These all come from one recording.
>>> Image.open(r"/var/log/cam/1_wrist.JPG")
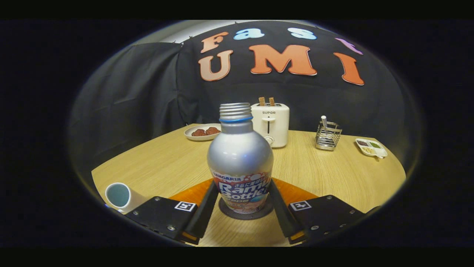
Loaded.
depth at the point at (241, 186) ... 3.8 in
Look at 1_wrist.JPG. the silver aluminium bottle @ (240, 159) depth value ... 3.5 in
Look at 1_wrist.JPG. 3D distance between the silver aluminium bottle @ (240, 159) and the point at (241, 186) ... 1.2 in
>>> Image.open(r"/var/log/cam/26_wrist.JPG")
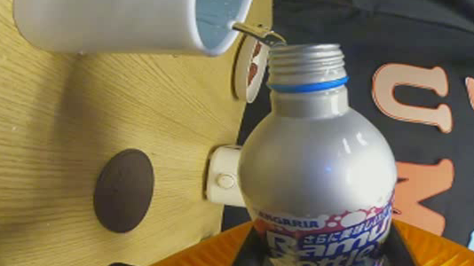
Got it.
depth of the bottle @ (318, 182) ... 3.6 in
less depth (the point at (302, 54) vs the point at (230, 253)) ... The point at (302, 54)
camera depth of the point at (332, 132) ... 3.7 in
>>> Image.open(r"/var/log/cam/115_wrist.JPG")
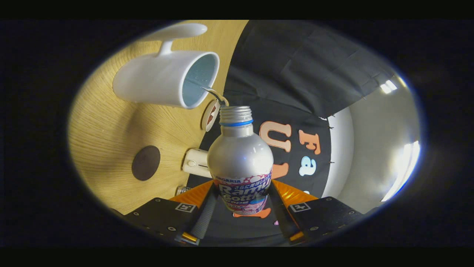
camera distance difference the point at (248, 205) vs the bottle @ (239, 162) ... 0.8 in
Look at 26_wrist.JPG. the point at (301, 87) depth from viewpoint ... 3.7 in
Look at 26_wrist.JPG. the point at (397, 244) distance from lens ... 4.2 in
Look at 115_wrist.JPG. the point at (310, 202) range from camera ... 2.8 in
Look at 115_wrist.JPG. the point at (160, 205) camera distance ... 2.4 in
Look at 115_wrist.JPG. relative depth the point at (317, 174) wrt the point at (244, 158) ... 36.4 in
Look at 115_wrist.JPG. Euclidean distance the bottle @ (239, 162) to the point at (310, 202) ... 2.8 in
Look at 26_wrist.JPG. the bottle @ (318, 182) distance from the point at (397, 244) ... 2.3 in
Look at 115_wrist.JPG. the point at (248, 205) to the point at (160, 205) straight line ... 3.6 in
